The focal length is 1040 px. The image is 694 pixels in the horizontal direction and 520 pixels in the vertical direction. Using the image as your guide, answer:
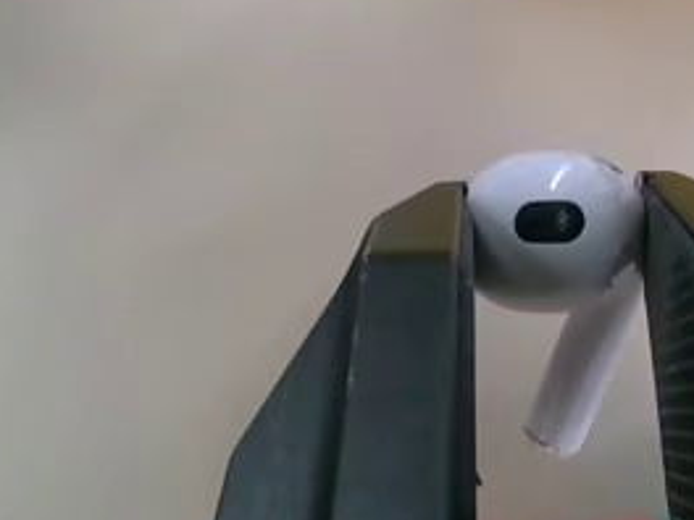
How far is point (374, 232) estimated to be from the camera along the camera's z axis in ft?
0.271

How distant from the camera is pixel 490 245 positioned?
0.319 ft

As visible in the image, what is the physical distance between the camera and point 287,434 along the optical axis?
69 mm

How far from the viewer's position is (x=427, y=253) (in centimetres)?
7.6

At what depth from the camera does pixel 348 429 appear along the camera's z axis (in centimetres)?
6.6

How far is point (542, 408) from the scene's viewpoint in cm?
12.0

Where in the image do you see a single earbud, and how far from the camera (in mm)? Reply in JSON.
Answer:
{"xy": [550, 232], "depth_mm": 95}
